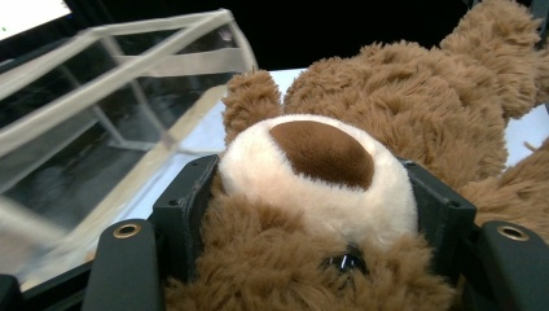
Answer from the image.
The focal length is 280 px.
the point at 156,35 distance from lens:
32.3 cm
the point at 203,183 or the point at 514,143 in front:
the point at 203,183
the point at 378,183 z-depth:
7.7 cm
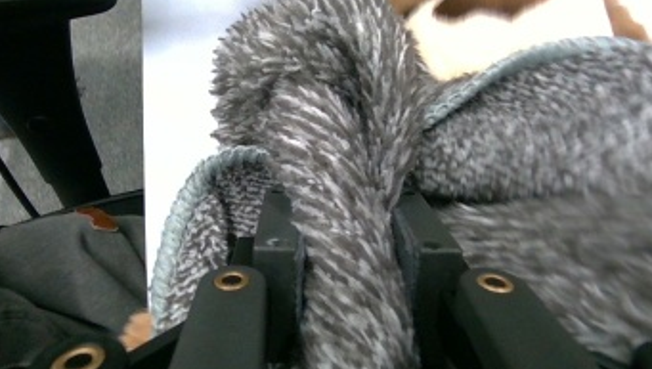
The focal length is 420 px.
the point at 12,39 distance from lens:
30.2 cm
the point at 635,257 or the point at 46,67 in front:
the point at 635,257
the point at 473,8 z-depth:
18.2 cm
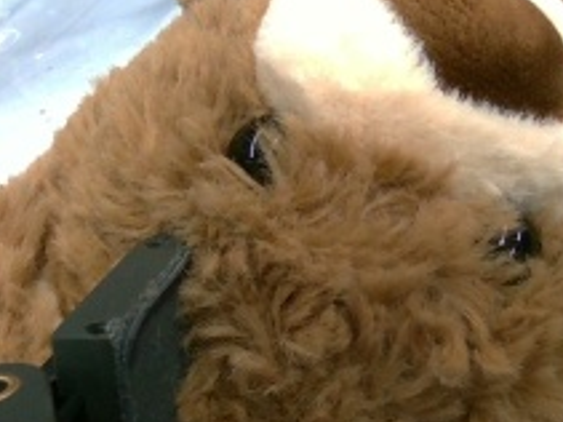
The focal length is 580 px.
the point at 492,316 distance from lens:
7.8 cm
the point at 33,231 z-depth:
10.4 cm
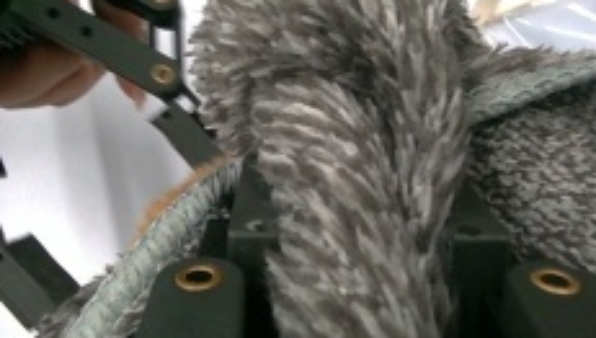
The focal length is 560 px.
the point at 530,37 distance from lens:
27.7 cm
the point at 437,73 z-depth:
8.8 cm
